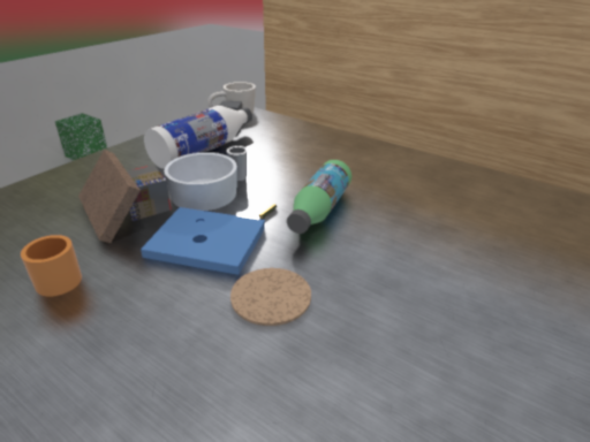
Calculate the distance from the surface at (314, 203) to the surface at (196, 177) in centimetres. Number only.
23
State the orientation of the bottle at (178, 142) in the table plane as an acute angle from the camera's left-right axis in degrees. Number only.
52
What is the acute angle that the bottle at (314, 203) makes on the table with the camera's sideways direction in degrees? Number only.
66
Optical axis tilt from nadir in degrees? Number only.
57
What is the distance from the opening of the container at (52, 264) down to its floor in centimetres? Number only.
5
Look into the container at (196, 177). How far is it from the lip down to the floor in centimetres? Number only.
4
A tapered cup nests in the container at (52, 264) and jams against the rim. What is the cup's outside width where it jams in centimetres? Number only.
4
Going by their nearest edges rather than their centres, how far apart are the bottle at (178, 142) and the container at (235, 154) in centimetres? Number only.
8
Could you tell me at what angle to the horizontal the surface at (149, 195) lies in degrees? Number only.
90
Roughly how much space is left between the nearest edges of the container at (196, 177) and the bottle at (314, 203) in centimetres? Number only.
10
